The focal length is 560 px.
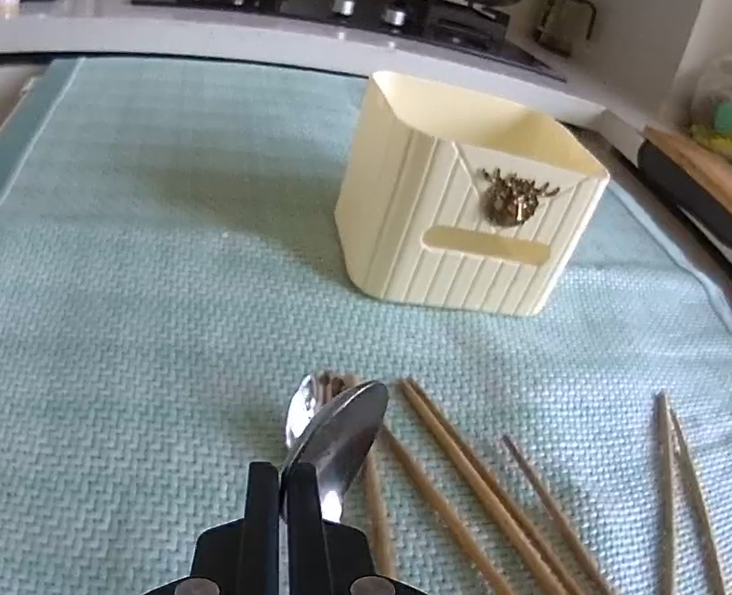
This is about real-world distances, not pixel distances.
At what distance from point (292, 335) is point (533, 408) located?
0.158 meters

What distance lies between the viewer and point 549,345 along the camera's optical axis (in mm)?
402

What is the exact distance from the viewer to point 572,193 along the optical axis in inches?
13.77

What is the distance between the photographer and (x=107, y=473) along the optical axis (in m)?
0.233

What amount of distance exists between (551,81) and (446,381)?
75.7cm

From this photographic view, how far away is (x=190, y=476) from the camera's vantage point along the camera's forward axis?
247 mm

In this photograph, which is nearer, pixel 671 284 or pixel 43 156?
pixel 43 156

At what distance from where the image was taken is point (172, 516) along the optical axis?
0.747 feet

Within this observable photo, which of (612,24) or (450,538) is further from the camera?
(612,24)

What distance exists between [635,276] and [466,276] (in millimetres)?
247

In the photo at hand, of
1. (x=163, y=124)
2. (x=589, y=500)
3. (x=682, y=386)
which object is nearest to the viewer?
(x=589, y=500)

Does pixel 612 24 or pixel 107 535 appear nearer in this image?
pixel 107 535

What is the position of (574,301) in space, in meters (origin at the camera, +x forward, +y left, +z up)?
(0.467, -0.182, -0.001)

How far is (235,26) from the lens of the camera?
0.677 meters

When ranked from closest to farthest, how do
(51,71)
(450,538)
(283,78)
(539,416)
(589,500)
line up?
(450,538), (589,500), (539,416), (51,71), (283,78)

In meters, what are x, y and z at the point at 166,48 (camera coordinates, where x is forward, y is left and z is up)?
(0.667, 0.253, 0.337)

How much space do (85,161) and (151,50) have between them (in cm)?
31.0

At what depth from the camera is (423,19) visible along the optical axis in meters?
0.961

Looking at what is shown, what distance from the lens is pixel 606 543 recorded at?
0.894ft

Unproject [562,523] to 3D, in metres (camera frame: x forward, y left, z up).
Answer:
(0.274, -0.110, -0.118)

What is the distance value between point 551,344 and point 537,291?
0.132 ft

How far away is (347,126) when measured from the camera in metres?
0.619

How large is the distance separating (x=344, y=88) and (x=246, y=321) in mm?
480
